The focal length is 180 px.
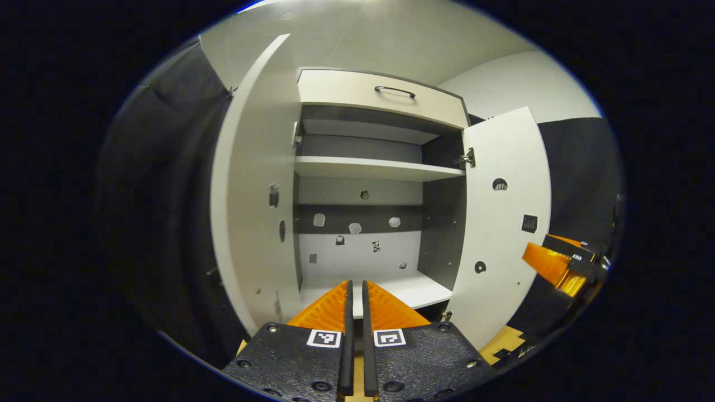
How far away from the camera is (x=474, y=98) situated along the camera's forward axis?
82.1cm

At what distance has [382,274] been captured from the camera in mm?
601

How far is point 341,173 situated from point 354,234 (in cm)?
24.7

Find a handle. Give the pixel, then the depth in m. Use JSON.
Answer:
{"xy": [395, 90], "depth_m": 0.308}

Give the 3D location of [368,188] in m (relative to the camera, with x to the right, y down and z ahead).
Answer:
(0.038, -0.055, 0.582)

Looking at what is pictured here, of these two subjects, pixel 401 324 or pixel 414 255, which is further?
pixel 414 255

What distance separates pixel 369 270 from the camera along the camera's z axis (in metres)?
0.595

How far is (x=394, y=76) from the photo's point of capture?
0.306 metres

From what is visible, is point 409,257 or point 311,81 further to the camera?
point 409,257

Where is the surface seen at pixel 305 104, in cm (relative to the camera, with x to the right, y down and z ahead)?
(-10.3, -22.3, 29.2)

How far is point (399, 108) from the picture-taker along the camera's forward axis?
309 mm

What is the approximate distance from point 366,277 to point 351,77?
26.77 inches

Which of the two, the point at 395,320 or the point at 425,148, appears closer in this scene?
the point at 395,320

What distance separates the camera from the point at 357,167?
1.200ft

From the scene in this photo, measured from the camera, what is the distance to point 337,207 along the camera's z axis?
0.575 metres

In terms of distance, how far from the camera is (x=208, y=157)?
22.37 inches

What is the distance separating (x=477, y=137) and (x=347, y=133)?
0.371 metres

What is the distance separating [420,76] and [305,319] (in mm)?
1807
